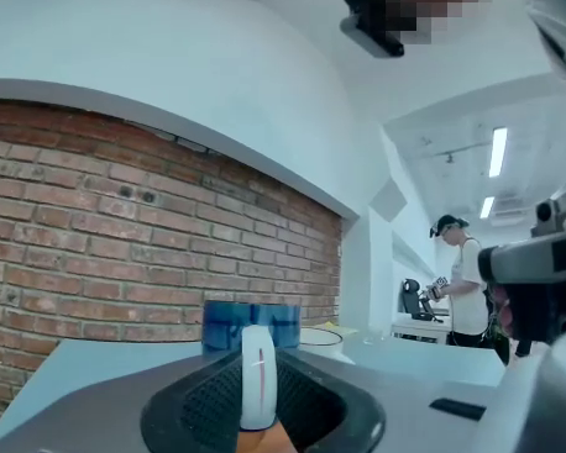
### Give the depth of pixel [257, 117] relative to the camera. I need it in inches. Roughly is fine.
27 inches

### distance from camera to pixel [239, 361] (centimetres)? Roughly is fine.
8 centimetres

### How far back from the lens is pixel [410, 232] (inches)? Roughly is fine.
81 inches

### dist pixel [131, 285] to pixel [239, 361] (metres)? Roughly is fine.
0.51 metres

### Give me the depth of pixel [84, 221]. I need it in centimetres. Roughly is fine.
34 centimetres

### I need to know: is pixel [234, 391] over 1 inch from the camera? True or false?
true

